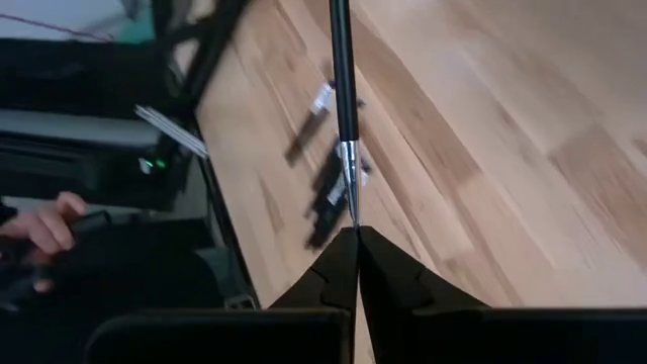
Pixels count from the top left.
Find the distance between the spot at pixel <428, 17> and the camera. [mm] 319 millimetres
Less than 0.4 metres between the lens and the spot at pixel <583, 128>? Yep
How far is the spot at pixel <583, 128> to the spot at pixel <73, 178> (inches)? 36.5 inches
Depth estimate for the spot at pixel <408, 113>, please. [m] 0.335 metres
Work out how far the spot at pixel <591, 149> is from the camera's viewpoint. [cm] 23.1 centimetres
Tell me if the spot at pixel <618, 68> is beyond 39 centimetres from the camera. Nope
